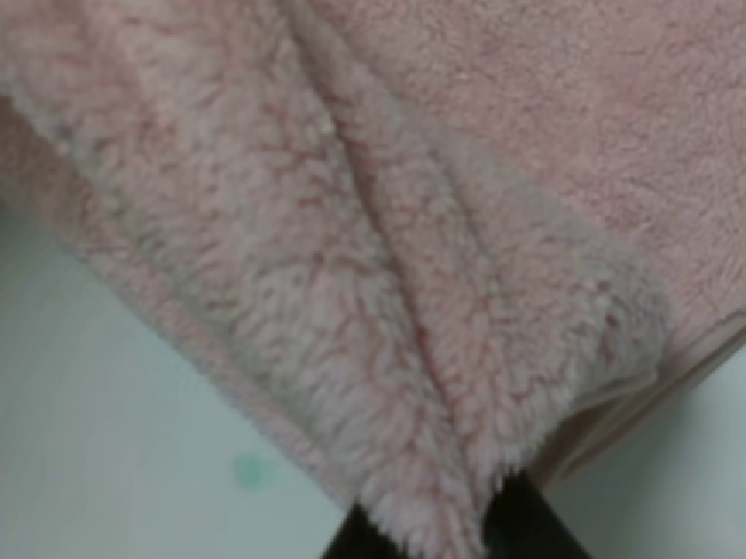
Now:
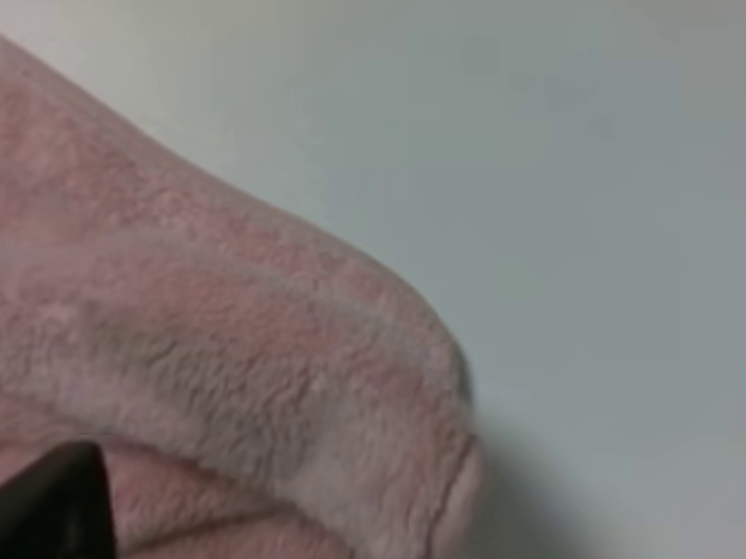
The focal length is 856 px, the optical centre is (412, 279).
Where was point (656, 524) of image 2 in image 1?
out of view
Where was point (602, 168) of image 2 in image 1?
out of view
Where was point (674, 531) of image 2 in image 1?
out of view
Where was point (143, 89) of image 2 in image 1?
out of view
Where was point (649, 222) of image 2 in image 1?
out of view
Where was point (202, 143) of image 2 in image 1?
out of view
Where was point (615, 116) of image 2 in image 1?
out of view
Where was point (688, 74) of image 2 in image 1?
out of view
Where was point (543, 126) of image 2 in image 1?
out of view
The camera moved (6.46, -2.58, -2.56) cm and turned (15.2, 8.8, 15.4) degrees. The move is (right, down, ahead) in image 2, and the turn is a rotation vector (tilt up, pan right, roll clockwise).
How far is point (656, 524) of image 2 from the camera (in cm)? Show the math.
Same point in image 1: out of view, so can't triangulate
Estimated depth ≈ 23.6 cm
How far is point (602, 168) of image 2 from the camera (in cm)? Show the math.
Same point in image 1: out of view, so can't triangulate
Estimated depth ≈ 25.1 cm
